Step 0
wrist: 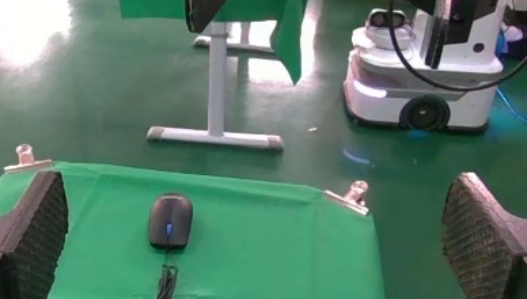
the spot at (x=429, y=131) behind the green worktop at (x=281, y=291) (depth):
1747 mm.
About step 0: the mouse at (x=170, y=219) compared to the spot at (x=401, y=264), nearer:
The mouse at (x=170, y=219).
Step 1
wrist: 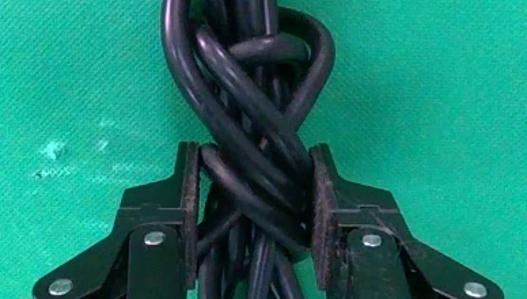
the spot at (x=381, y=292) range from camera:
109 mm.
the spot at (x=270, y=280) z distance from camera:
165 mm.
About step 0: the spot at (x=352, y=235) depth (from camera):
855 mm.
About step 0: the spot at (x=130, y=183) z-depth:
911 mm.
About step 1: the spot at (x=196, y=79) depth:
149 mm.
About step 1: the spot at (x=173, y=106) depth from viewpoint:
175 mm.
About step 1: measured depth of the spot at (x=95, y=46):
170 mm.
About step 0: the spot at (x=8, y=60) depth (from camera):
2865 mm.
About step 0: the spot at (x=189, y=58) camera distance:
2989 mm.
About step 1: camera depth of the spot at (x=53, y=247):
182 mm.
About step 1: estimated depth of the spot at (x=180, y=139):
177 mm.
